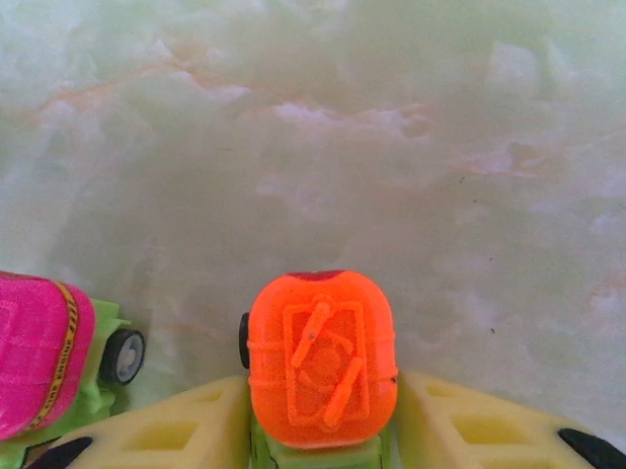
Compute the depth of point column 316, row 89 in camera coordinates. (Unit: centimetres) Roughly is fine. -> 11cm from the camera.
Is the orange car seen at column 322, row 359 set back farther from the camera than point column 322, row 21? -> no
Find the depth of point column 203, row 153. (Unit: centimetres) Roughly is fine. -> Its depth is about 11cm.
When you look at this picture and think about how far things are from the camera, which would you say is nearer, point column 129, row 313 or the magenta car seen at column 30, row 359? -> That would be the magenta car seen at column 30, row 359.
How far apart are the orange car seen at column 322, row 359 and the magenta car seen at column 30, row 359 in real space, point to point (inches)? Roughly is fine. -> I get 2in.
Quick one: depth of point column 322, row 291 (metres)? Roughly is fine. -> Roughly 0.07m from the viewpoint.
